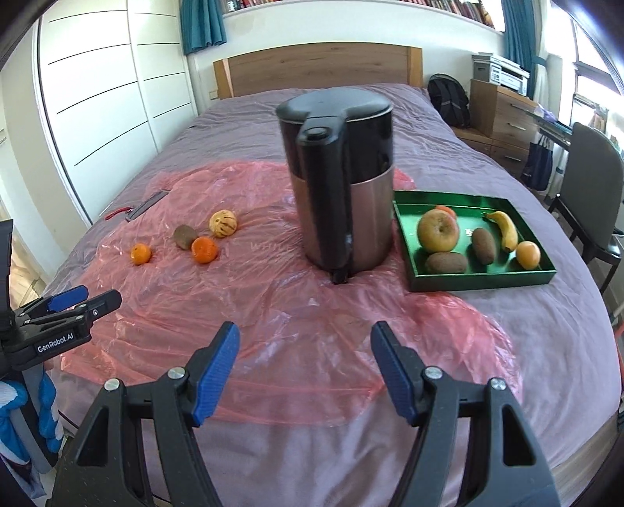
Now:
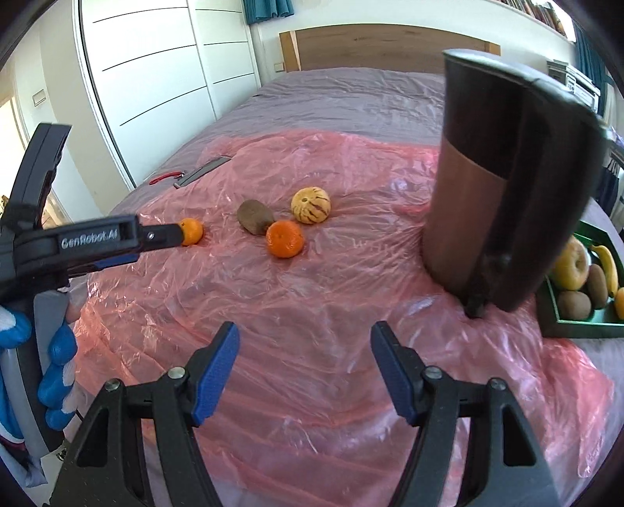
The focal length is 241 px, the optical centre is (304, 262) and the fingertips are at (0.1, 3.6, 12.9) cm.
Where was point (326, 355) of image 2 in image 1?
[229, 317]
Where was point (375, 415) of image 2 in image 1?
[259, 350]
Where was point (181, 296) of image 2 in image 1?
[139, 298]
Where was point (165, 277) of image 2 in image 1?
[127, 288]
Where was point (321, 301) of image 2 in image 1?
[226, 286]
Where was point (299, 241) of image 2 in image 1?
[213, 250]
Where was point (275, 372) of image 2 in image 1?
[198, 333]
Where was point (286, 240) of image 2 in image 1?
[204, 250]
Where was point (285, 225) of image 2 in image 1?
[203, 240]
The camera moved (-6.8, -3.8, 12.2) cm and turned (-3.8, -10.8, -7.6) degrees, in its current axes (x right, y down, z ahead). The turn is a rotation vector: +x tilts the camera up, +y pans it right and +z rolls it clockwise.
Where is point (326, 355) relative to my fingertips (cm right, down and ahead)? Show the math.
In image 1: (229, 317)
Lens distortion: small
With the camera's turn undone = (229, 317) rotated by (3.8, 10.8, 7.6) degrees = (272, 292)
Disparity in y = 292 − 355 = -63 px
Pixels from centre = 292 − 262 = 30 px
Depth = (focal length × move down − pixels from centre × move ahead) / disparity = (241 × (-3.8) − 30 × 12.2) / (-63) = (-915.8 − 366) / (-63) = -1281.8 / (-63) = 20.3 cm
Right of the camera ≈ 1.9 cm
Down from the camera ≈ 8.3 cm
From the fingertips = (right, down, depth) − fingertips = (1.9, 8.3, 20.3) − (0.1, 3.6, 12.9) = (1.8, 4.7, 7.4) cm
Between the fingers? no
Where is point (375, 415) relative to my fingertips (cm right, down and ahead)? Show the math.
In image 1: (259, 350)
Lens distortion: too large to triangulate
Depth ≈ 15.1 cm
Right of the camera ≈ 5.4 cm
Down from the camera ≈ 11.8 cm
From the fingertips = (right, down, depth) − fingertips = (5.4, 11.8, 15.1) − (0.1, 3.6, 12.9) = (5.3, 8.2, 2.2) cm
Between the fingers? no
